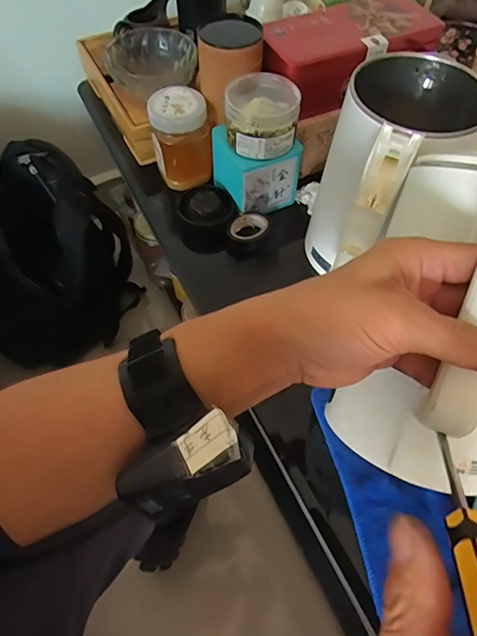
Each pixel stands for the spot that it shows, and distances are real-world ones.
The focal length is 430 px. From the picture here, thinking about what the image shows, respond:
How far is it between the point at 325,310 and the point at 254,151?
1.045ft

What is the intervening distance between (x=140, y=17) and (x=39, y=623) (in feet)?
2.347

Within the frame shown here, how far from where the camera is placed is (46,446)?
0.777 feet

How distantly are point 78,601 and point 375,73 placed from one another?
497 millimetres

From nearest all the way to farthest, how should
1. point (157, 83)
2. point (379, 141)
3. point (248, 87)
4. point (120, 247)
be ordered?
point (379, 141), point (248, 87), point (157, 83), point (120, 247)

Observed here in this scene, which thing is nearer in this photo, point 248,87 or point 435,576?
point 435,576

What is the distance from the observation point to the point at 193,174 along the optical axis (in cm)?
58.4

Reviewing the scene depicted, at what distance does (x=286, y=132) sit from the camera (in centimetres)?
46.9

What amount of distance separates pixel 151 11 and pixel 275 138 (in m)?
0.331

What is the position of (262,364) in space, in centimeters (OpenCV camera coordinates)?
(1.3, 2.6, 23.7)

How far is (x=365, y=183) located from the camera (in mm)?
340

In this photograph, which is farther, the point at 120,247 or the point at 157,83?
the point at 120,247

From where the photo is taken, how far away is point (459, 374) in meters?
0.233

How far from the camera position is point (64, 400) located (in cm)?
23.9

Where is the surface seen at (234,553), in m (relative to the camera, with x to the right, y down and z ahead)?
(-0.012, 0.681, 1.246)

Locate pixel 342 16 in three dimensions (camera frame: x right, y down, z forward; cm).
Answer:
(12.6, -36.5, 52.0)

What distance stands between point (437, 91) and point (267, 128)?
0.549 ft

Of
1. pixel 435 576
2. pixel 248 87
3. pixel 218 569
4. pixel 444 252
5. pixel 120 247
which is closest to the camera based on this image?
pixel 435 576

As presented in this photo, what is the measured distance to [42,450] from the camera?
23.7 centimetres

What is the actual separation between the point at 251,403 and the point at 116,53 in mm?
550

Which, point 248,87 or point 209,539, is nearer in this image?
point 248,87

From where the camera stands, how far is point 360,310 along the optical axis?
21.6cm

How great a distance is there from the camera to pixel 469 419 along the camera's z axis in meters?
0.243
